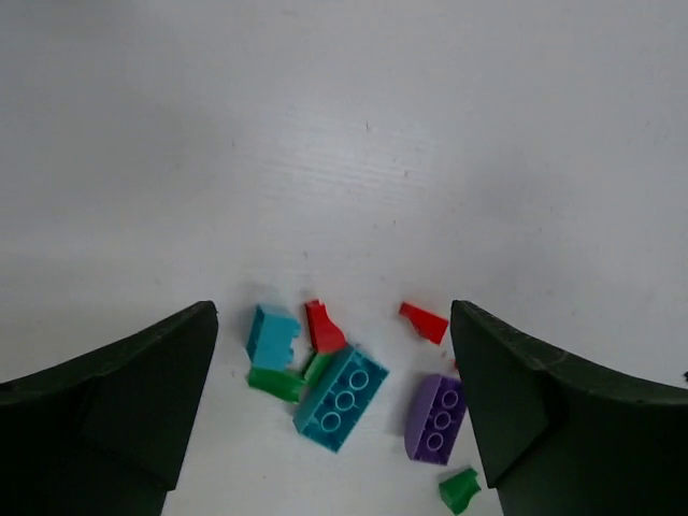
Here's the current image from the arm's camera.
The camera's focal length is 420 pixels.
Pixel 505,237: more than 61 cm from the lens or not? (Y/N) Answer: N
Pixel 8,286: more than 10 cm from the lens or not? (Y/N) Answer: Y
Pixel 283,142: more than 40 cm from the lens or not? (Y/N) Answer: N
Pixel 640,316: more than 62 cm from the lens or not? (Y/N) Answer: N
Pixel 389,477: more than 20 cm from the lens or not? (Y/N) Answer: Y
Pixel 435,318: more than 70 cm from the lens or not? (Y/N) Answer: N
